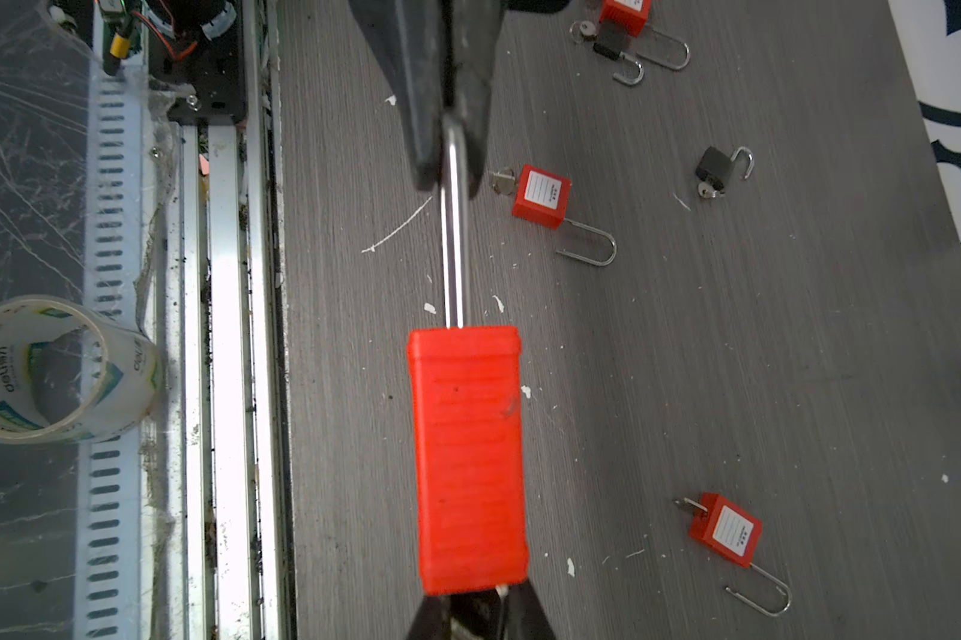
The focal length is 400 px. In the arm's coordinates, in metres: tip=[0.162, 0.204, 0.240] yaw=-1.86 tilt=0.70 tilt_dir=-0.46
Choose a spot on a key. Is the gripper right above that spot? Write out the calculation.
Key: pixel (480, 622)
Spot straight below the gripper: (478, 593)
Error right in the image ≈ -0.001 m
Error up in the image ≈ -0.002 m
Image right, in the arm's axes = (cos(yaw), sin(yaw)) = (cos(-1.86), sin(-1.86)) = (-0.285, -0.958)
Image up, in the arm's axes = (-sin(yaw), cos(yaw)) = (0.958, -0.285)
Move = error right · image right + error up · image up = -0.001 · (-0.285, -0.958) + (-0.002) · (0.958, -0.285) = (-0.002, 0.002) m
New position = tip + move = (0.162, 0.204) + (-0.002, 0.002) = (0.160, 0.206) m
Length of the move = √((-0.002)² + 0.002²) = 0.003 m
Lined up (within 0.02 m)? 0.003 < 0.02, so yes
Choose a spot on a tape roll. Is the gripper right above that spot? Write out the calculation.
Tape roll: pixel (51, 367)
Spot straight below the gripper: (478, 593)
Error right in the image ≈ -0.277 m
Error up in the image ≈ 0.092 m
Image right, in the arm's axes = (cos(yaw), sin(yaw)) = (cos(-1.86), sin(-1.86)) = (-0.285, -0.958)
Image up, in the arm's axes = (-sin(yaw), cos(yaw)) = (0.958, -0.285)
Move = error right · image right + error up · image up = -0.277 · (-0.285, -0.958) + 0.092 · (0.958, -0.285) = (0.167, 0.239) m
New position = tip + move = (0.162, 0.204) + (0.167, 0.239) = (0.329, 0.443) m
Length of the move = √(0.167² + 0.239²) = 0.292 m
Lined up (within 0.02 m)? 0.292 ≥ 0.02, so no
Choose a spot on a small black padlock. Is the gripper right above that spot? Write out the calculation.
Small black padlock: pixel (714, 165)
Spot straight below the gripper: (478, 593)
Error right in the image ≈ 0.268 m
Error up in the image ≈ 0.296 m
Image right, in the arm's axes = (cos(yaw), sin(yaw)) = (cos(-1.86), sin(-1.86)) = (-0.285, -0.958)
Image up, in the arm's axes = (-sin(yaw), cos(yaw)) = (0.958, -0.285)
Move = error right · image right + error up · image up = 0.268 · (-0.285, -0.958) + 0.296 · (0.958, -0.285) = (0.207, -0.341) m
New position = tip + move = (0.162, 0.204) + (0.207, -0.341) = (0.369, -0.137) m
Length of the move = √(0.207² + (-0.341)²) = 0.399 m
Lined up (within 0.02 m)? 0.399 ≥ 0.02, so no
